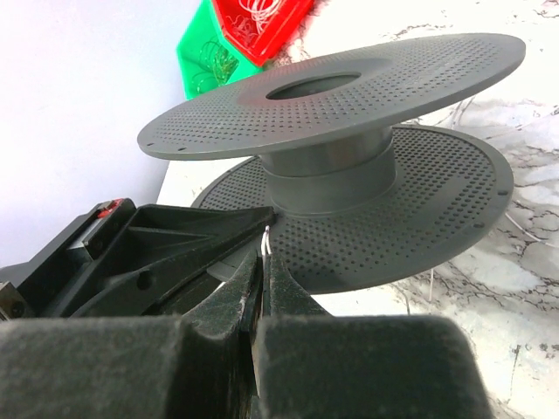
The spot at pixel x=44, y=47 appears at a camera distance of 24.1 inches.
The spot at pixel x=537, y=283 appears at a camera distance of 9.5 inches.
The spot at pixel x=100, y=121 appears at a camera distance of 28.0 inches.
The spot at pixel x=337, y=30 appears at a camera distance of 17.0 inches.
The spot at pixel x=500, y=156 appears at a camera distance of 7.3 inches.
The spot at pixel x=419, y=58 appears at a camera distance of 6.4 inches.
